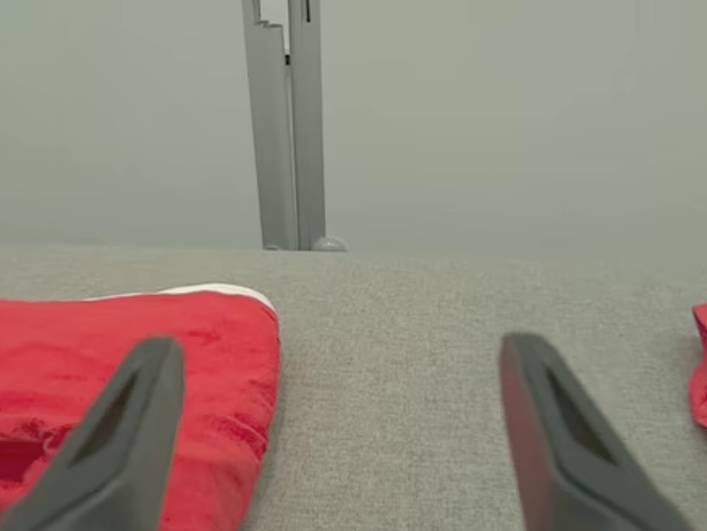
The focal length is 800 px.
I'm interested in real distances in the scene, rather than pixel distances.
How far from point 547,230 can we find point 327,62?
11.19 inches

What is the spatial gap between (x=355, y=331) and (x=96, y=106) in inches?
20.92

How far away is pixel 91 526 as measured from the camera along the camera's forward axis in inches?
3.00

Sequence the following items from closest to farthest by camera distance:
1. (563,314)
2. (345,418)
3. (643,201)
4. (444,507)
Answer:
(444,507), (345,418), (563,314), (643,201)

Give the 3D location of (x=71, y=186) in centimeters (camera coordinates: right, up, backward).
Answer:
(-30.9, 8.6, -86.8)

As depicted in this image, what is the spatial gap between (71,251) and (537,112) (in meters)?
0.474

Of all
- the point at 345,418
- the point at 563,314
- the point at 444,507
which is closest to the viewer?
the point at 444,507

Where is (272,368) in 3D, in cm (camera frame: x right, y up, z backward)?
(-3.5, -4.5, -34.4)

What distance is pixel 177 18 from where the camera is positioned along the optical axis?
0.784 metres

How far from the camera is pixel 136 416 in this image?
9.0cm

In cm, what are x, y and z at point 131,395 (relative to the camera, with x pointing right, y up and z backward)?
(-2.6, -1.6, -9.3)

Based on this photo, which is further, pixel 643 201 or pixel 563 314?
pixel 643 201

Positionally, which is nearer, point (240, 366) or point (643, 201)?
point (240, 366)

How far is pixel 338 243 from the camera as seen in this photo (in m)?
0.873

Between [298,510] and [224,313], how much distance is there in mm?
104

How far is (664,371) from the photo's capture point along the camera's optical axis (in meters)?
0.385

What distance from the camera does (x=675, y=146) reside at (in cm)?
79.2

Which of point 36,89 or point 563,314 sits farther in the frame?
point 36,89

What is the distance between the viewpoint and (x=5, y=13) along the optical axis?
0.798 meters

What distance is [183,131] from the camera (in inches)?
32.68

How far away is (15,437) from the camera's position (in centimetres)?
24.9

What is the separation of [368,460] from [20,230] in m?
0.704

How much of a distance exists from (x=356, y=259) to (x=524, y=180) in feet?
1.193
